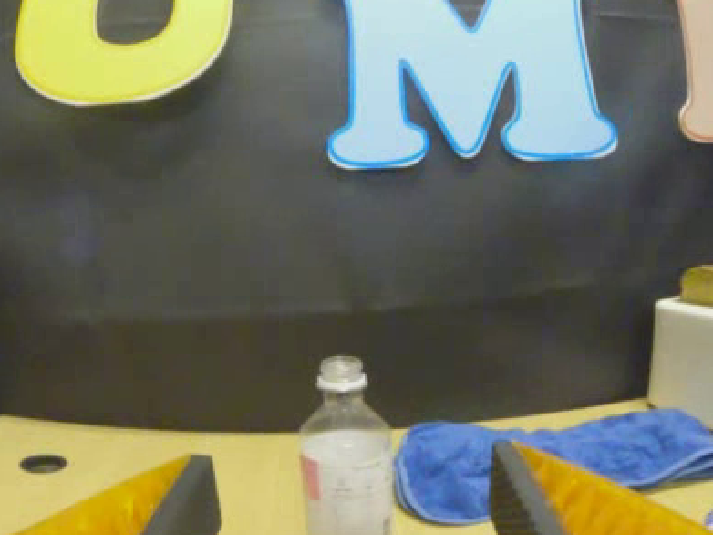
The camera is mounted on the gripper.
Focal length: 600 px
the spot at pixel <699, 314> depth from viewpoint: 0.625 metres
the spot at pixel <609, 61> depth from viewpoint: 0.717 metres
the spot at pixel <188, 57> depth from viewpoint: 0.661 metres
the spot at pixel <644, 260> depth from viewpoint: 0.757 metres
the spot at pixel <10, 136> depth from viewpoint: 0.638 metres
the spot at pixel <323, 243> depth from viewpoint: 0.707 metres
